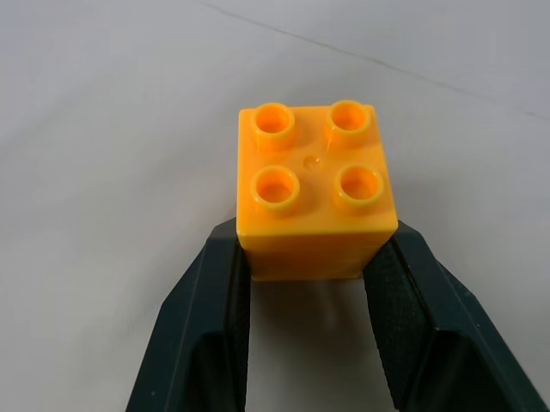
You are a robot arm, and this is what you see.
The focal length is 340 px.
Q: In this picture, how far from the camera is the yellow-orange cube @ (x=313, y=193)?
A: Approx. 7.4 cm.
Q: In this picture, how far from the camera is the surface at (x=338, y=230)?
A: Approx. 7.0 cm.
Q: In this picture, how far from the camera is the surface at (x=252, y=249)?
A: Approx. 7.6 cm.
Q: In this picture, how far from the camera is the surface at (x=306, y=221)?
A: Approx. 7.1 cm.
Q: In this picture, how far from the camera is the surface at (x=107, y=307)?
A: Approx. 9.0 cm.
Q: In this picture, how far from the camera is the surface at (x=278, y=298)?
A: Approx. 8.8 cm.
